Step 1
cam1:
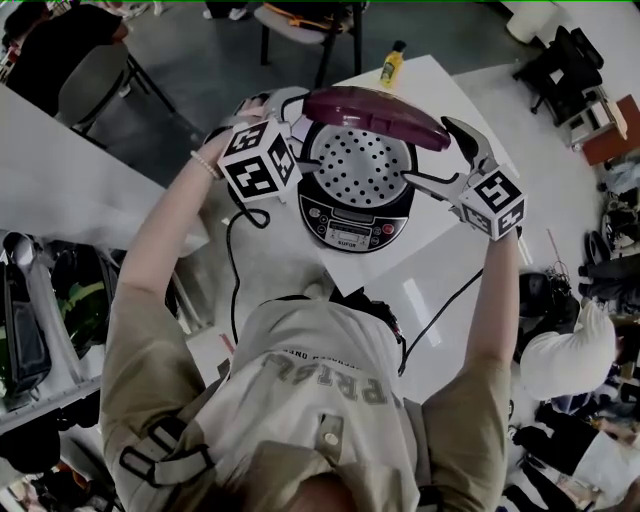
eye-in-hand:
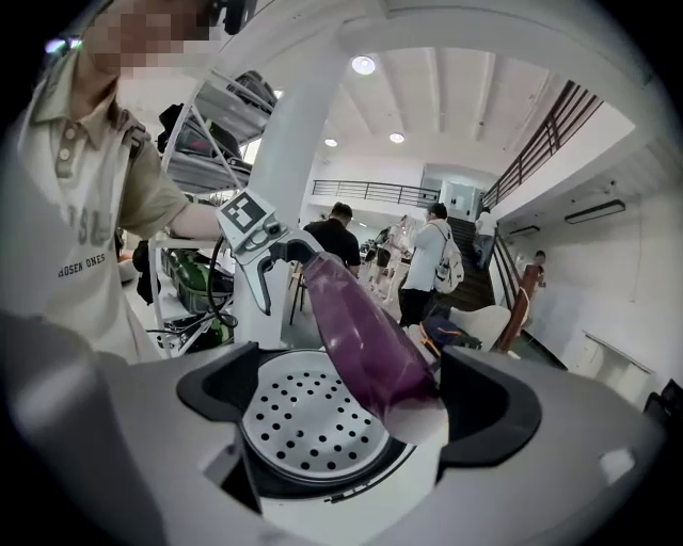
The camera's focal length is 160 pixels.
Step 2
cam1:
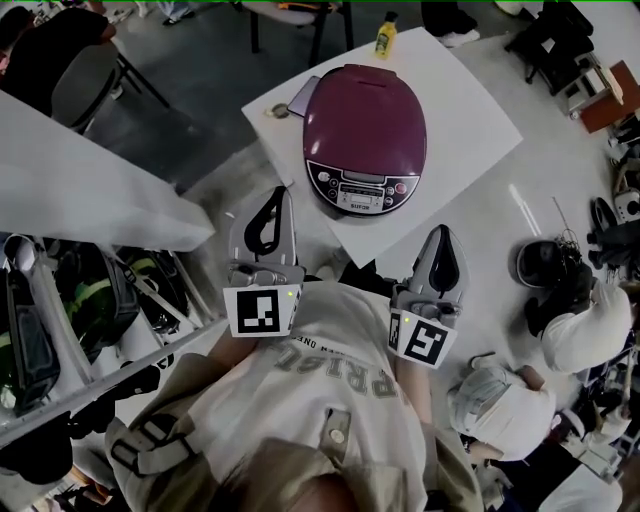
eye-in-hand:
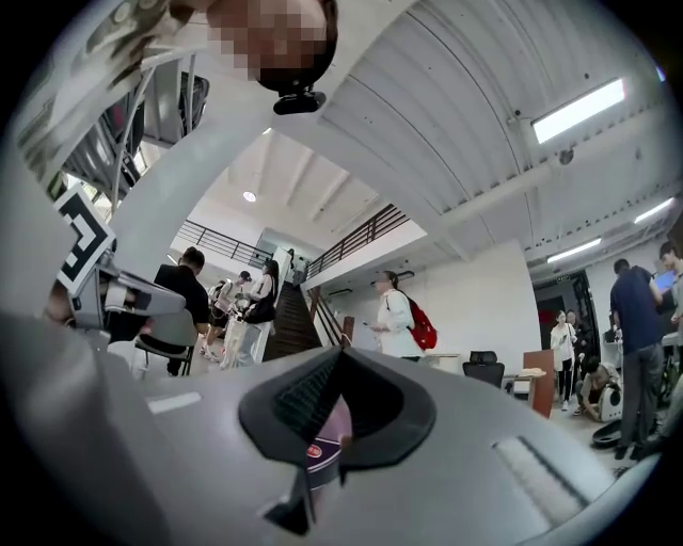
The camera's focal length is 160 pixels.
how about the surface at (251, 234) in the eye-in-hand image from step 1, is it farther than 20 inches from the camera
nope
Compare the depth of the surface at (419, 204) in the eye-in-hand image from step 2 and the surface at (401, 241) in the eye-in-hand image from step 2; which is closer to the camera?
the surface at (419, 204) in the eye-in-hand image from step 2
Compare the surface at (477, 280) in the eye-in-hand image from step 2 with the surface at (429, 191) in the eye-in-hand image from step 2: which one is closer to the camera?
the surface at (429, 191) in the eye-in-hand image from step 2
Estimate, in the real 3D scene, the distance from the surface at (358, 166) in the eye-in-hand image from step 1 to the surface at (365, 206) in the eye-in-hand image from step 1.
73.0 inches
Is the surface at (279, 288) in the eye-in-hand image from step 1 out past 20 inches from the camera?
yep
